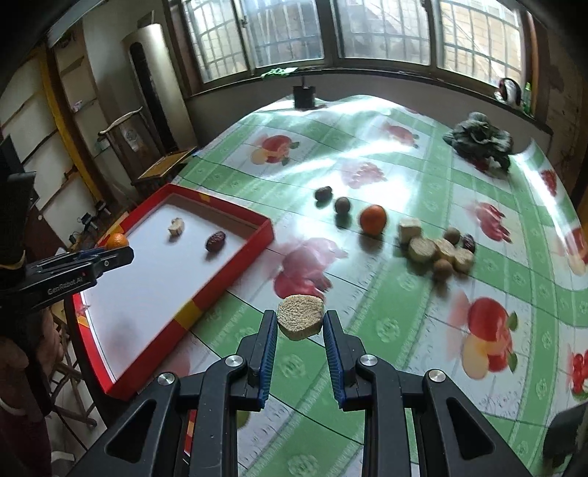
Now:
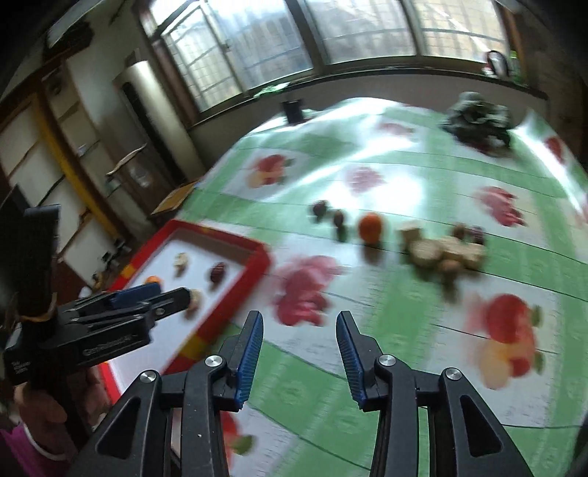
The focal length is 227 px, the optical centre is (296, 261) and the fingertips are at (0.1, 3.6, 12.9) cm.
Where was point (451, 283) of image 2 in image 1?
[442, 280]
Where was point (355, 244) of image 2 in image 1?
[356, 233]
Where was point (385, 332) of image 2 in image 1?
[379, 315]
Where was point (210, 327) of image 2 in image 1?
[206, 295]
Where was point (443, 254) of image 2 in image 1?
[437, 254]
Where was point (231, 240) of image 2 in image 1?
[232, 212]
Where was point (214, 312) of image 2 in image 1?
[211, 281]
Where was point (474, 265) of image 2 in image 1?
[463, 268]
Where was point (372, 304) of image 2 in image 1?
[369, 289]
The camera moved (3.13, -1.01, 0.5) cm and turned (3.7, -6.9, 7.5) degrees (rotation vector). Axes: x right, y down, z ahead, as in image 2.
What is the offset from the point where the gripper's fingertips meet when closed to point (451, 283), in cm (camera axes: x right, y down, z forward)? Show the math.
In image 1: (442, 280)
Lens distortion: significant, but it mostly cancels in the depth
Corrected for the turn = (442, 280) rotated by (-3.7, 6.9, -7.5) degrees = (487, 274)
Parallax in x = 487 - 451 = 36 px
Pixels from centre = 487 - 296 = 191 px
Depth = (focal length * move right - pixels from centre * move ahead) / parallax = (227 * 3.13 - 191 * 0.5) / 36 = (710.51 - 95.5) / 36 = 615.01 / 36 = 17.1 cm
Right of the camera: about 14.2 cm
Down from the camera: about 2.0 cm
Offset = (right, down, depth) - fingertips = (14.2, 2.0, 17.1) - (0.1, 3.6, 12.9) = (14.1, -1.6, 4.2) cm
Would closing now pinch that exact spot? no
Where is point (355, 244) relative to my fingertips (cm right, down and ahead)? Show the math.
In image 1: (356, 233)
Lens distortion: small
Corrected for the turn = (356, 233) rotated by (-3.7, 6.9, -7.5) degrees = (382, 237)
Parallax in x = 382 - 355 = 27 px
Pixels from centre = 382 - 296 = 86 px
Depth = (focal length * move right - pixels from centre * move ahead) / parallax = (227 * 3.13 - 86 * 0.5) / 27 = (710.51 - 43) / 27 = 667.51 / 27 = 24.7 cm
Right of the camera: about 6.7 cm
Down from the camera: about -1.8 cm
Offset = (right, down, depth) - fingertips = (6.7, -1.8, 24.7) - (0.1, 3.6, 12.9) = (6.6, -5.4, 11.8) cm
Would closing now pinch that exact spot? no
